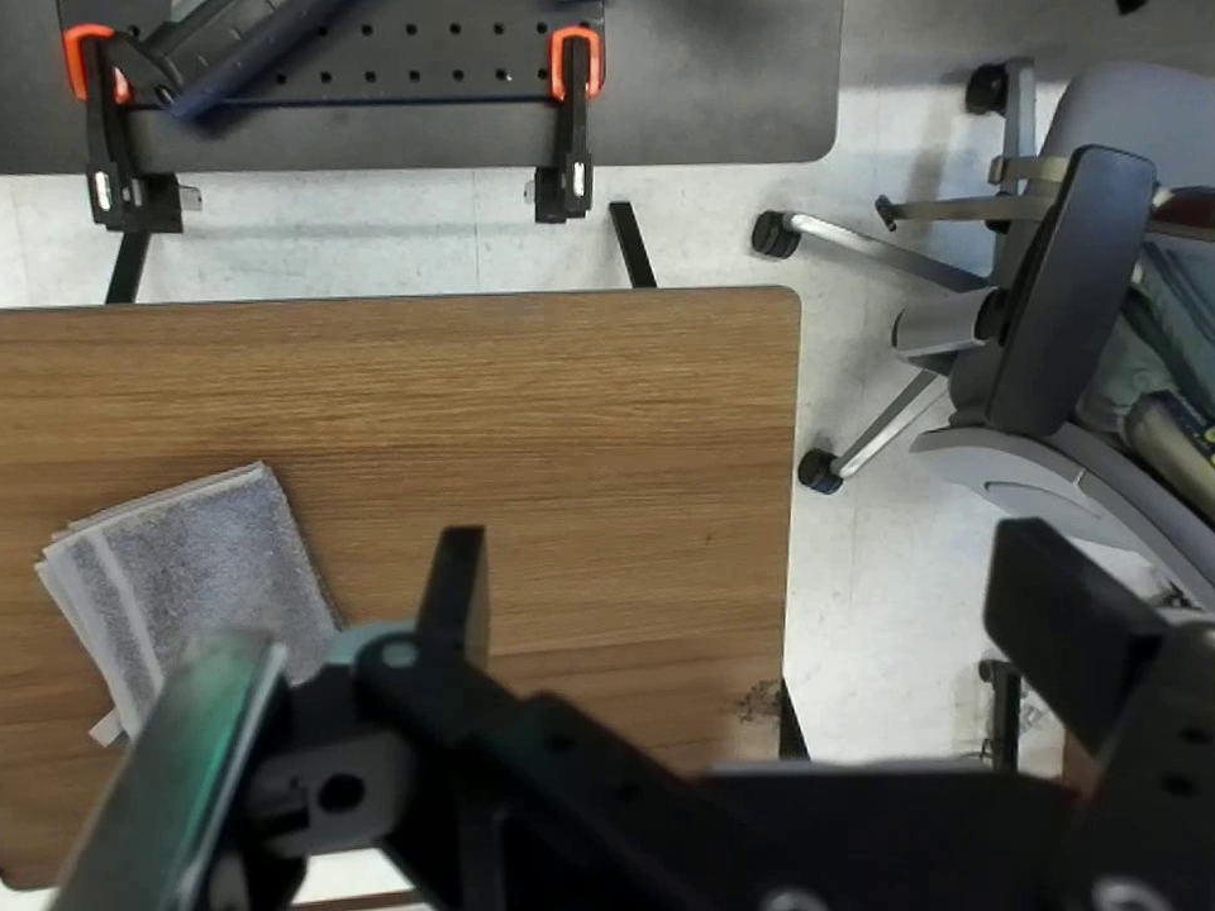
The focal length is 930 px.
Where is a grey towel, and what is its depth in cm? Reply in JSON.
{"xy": [182, 564], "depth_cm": 64.6}
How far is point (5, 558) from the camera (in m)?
0.65
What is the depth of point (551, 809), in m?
0.08
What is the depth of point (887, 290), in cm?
139.7
